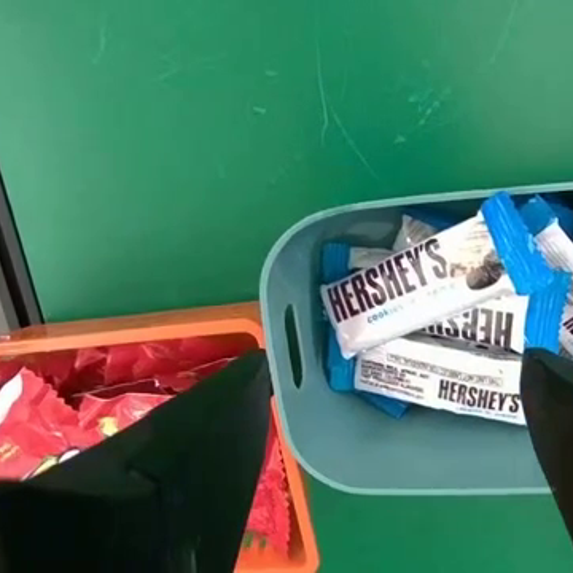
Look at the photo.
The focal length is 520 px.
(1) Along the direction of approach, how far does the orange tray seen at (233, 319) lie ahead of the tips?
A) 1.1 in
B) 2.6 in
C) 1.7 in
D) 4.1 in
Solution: B
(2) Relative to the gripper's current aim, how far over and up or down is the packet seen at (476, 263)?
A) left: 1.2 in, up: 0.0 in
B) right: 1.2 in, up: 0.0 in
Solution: B
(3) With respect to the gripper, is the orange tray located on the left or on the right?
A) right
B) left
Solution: B
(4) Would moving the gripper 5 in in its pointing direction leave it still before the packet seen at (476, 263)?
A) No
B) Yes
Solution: A
